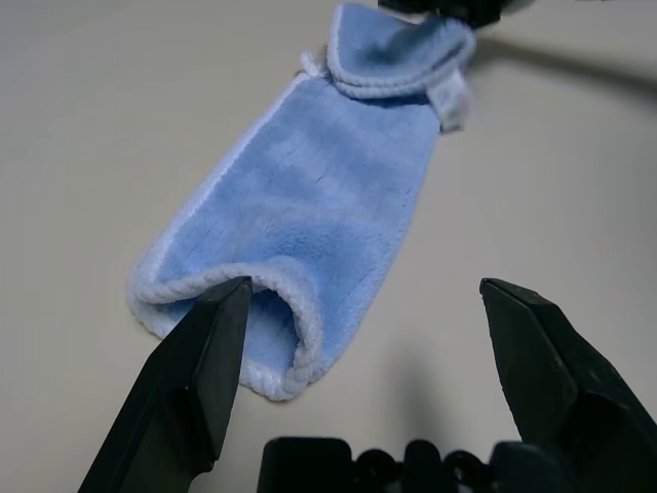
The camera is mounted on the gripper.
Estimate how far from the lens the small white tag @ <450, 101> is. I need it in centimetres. 21.8 centimetres
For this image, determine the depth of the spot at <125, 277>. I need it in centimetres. 17.0 centimetres
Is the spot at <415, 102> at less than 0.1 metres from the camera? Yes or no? no
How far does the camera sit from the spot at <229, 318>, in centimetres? 9.7 centimetres
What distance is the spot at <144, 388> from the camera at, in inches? 2.8 inches
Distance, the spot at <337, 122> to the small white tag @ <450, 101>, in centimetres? 6.5 centimetres
